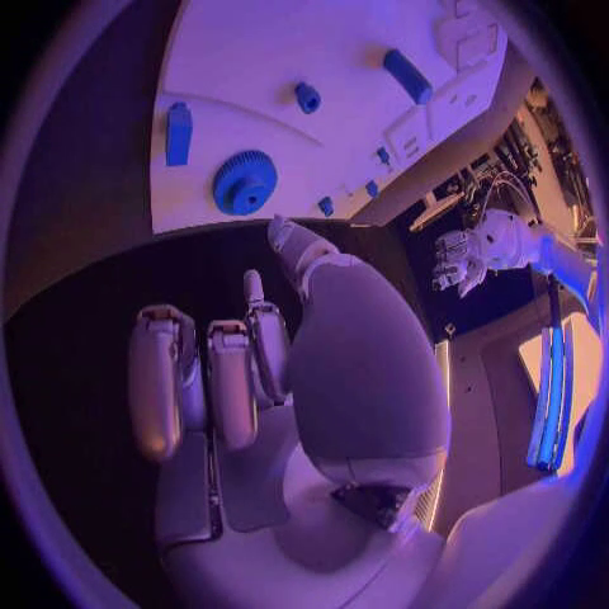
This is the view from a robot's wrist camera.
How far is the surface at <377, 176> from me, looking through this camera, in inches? 9.8 inches.
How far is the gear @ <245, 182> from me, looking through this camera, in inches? 4.7 inches.
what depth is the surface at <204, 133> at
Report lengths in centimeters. 7.9 centimeters.
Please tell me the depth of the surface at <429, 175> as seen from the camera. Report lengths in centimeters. 33.1 centimeters.
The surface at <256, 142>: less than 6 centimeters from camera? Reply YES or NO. NO.
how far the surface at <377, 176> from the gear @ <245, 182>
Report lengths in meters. 0.243 meters.
